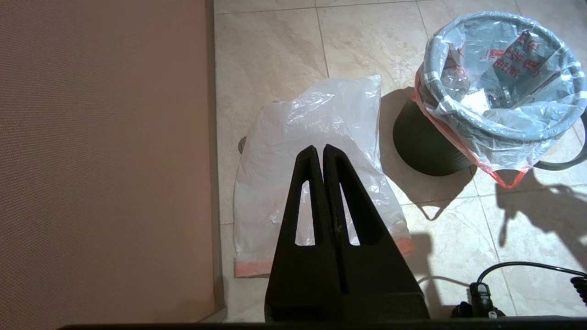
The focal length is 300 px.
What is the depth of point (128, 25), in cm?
33.7
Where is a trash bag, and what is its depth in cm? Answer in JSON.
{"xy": [500, 95], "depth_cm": 60.1}
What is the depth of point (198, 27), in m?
0.671
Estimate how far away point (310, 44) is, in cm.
84.3
